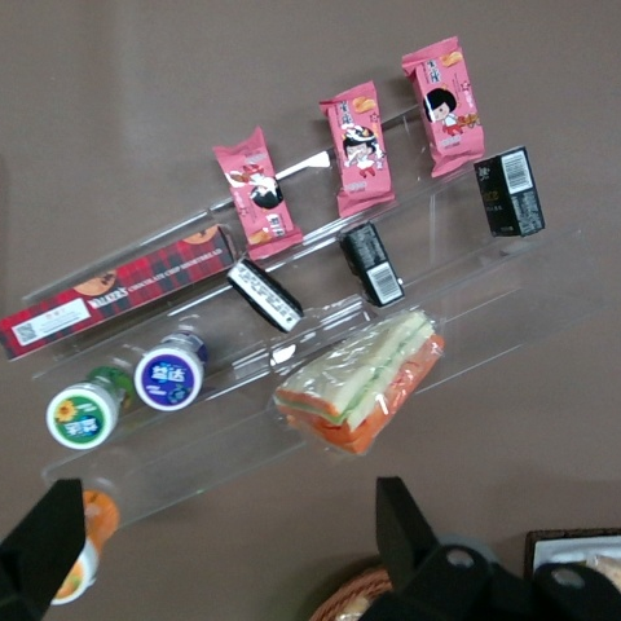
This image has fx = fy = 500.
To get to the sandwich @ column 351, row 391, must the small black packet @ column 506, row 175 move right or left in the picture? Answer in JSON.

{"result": "left"}

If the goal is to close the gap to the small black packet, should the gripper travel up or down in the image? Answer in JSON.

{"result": "up"}

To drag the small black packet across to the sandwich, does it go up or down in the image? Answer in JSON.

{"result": "down"}

